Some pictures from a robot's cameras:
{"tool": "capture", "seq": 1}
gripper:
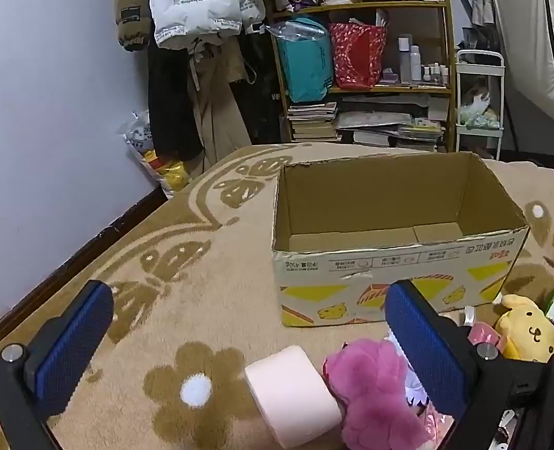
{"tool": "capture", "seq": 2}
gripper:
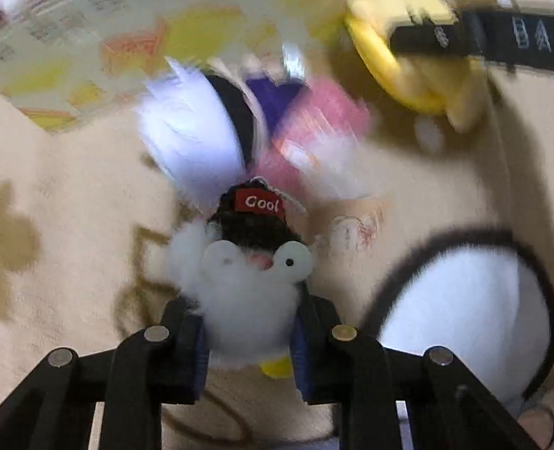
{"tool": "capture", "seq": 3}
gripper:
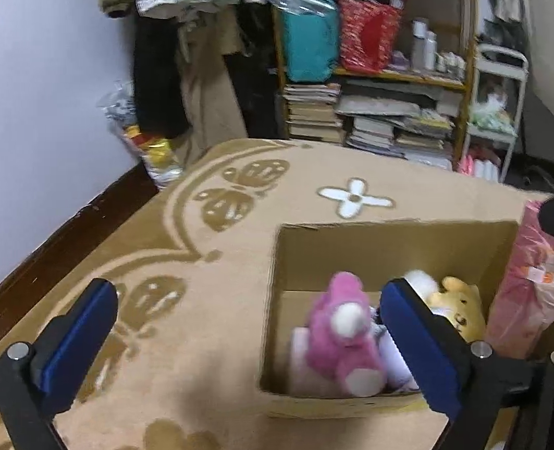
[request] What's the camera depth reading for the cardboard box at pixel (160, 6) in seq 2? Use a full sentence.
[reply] The camera's distance to the cardboard box at pixel (160, 6) in seq 2 comes out to 5.8 inches.
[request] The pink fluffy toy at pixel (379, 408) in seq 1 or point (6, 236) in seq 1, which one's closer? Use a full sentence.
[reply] Comparing point (6, 236) in seq 1 with the pink fluffy toy at pixel (379, 408) in seq 1, the nearer to the camera is the pink fluffy toy at pixel (379, 408) in seq 1.
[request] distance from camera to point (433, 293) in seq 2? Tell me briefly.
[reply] The depth at point (433, 293) in seq 2 is 7.0 inches.
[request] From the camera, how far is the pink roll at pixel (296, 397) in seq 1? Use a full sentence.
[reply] From where the picture was taken, the pink roll at pixel (296, 397) in seq 1 is about 8.5 inches away.
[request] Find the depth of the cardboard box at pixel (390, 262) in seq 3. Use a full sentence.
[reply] The estimated depth of the cardboard box at pixel (390, 262) in seq 3 from the camera is 11.9 inches.
